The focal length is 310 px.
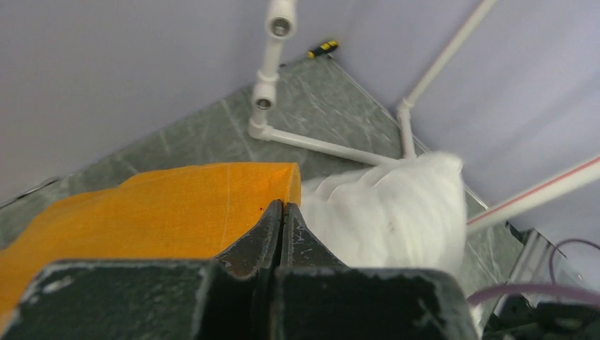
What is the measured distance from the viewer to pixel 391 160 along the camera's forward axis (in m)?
0.709

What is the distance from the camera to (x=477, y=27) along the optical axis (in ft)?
1.965

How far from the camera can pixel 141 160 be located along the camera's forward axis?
560 millimetres

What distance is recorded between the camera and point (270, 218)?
117 mm

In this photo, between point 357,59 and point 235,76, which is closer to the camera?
point 235,76

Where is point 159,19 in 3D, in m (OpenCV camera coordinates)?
(-0.199, -0.217, 0.431)

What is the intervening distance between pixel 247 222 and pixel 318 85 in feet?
2.155

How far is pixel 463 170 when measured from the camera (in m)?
0.790

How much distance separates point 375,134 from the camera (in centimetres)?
75.3

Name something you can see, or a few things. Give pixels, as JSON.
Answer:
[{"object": "orange hem", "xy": [213, 202]}, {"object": "pillow", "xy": [390, 213]}]

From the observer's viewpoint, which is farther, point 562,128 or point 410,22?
point 410,22

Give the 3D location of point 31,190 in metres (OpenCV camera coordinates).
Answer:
(-0.431, 0.030, 0.486)

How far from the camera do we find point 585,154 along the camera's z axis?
1.924 feet

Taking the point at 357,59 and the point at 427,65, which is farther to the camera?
the point at 357,59

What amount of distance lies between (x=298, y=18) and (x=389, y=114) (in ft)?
1.080

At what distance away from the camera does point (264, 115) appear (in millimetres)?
589

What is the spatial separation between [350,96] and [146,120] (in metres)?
0.487

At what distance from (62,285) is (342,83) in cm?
82.7
